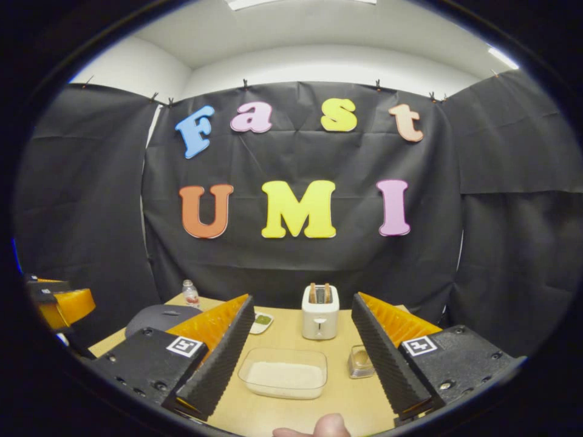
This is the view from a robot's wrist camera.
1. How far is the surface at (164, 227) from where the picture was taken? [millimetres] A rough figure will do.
921 millimeters.
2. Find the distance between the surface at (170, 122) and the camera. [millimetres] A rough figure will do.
891 millimeters.
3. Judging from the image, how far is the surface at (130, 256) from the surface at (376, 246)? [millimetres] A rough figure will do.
1330 millimeters.
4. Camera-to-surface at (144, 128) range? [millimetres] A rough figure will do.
810 millimeters.
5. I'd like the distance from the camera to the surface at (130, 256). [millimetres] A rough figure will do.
798 millimeters.
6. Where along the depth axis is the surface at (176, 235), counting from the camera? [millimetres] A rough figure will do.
947 millimeters.
